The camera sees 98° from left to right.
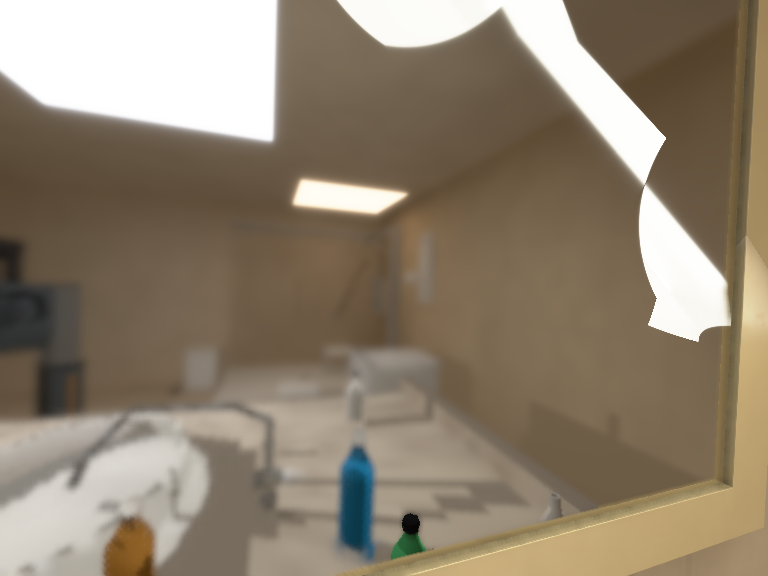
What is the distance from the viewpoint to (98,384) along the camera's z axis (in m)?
0.285

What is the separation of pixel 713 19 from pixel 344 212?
68.7 cm

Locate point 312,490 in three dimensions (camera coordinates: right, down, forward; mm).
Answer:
(-74, 209, 347)

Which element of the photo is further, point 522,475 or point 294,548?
point 522,475

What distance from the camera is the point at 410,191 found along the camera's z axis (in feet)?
1.224

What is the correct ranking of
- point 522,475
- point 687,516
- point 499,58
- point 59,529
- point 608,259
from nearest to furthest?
point 59,529, point 499,58, point 522,475, point 608,259, point 687,516

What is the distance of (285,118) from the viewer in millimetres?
328

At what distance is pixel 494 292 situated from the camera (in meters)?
0.413

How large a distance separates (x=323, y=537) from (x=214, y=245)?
31.7cm

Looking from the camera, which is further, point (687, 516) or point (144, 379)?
point (687, 516)

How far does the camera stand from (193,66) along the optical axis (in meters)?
0.302

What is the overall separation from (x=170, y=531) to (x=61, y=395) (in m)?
0.154

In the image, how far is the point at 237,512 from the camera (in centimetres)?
32.4

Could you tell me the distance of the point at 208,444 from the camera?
314 millimetres

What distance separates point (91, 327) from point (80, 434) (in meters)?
0.090

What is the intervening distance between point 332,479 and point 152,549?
0.543ft

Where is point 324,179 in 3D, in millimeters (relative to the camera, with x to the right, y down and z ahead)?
(-61, -110, 342)

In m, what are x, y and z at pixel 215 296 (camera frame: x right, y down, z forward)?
(-0.157, 0.008, 0.313)

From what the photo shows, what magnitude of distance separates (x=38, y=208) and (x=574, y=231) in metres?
0.563

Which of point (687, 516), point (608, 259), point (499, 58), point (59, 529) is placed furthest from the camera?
point (687, 516)

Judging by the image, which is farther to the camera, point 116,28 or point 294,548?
point 294,548

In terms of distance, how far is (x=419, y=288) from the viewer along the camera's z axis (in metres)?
0.380

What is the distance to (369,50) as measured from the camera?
0.354m
